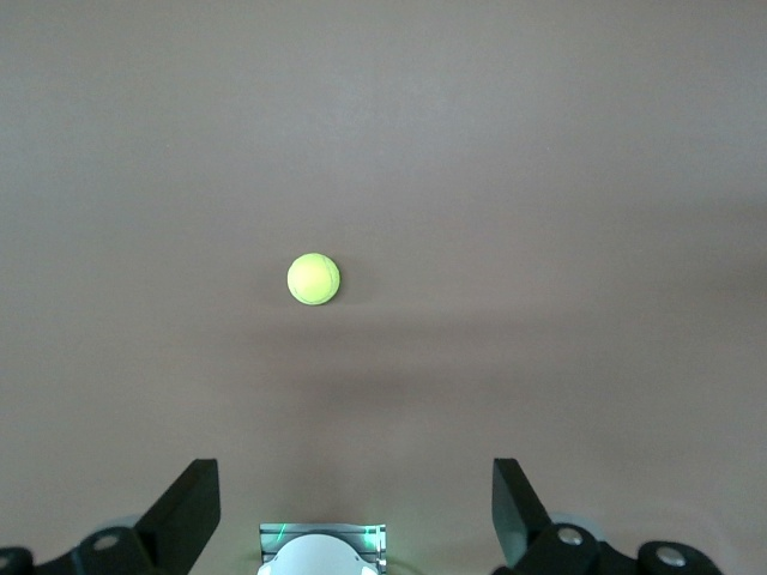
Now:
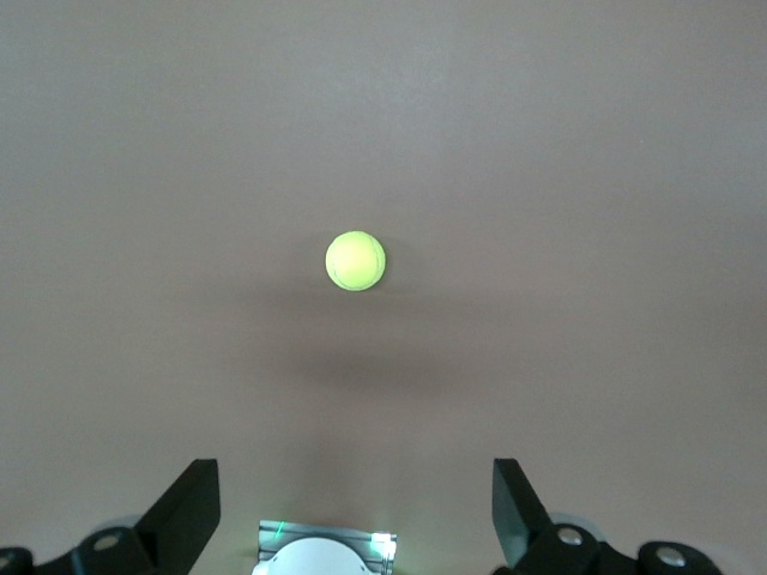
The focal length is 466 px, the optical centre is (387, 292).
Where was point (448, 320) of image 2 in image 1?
[403, 322]
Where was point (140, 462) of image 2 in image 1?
[148, 481]
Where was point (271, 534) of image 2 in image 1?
[272, 537]
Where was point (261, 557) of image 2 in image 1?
[265, 560]
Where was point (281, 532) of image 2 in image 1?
[282, 534]
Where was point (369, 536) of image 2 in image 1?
[363, 528]
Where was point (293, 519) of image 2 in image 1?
[290, 519]
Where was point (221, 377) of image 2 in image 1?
[210, 396]
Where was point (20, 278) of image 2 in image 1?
[29, 327]
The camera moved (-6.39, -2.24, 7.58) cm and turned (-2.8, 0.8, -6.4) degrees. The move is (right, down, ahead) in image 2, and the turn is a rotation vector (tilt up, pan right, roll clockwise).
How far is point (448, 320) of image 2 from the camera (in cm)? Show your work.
Same point in image 1: (403, 322)
Lens distortion: small
Corrected for the turn = (403, 322) rotated by (2.8, -0.8, 6.4) degrees = (394, 300)
Parallax in x = 394 − 448 = -54 px
Pixels from centre = 394 − 387 = 7 px
Depth = (focal length × move right − pixels from centre × move ahead) / parallax = (466 × (-6.39) − 7 × 7.58) / (-54) = (-2977.74 − 53.06) / (-54) = -3030.8 / (-54) = 56.1 cm
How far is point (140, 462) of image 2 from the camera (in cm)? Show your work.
Same point in image 1: (148, 481)
Lens distortion: small
Corrected for the turn = (148, 481) rotated by (2.8, -0.8, 6.4) degrees = (126, 429)
Parallax in y = 429 − 462 = -33 px
Pixels from centre = 429 − 292 = 137 px
Depth = (focal length × move down − pixels from centre × move ahead) / parallax = (466 × (-2.24) − 137 × 7.58) / (-33) = (-1043.84 − 1038.46) / (-33) = -2082.3 / (-33) = 63.1 cm
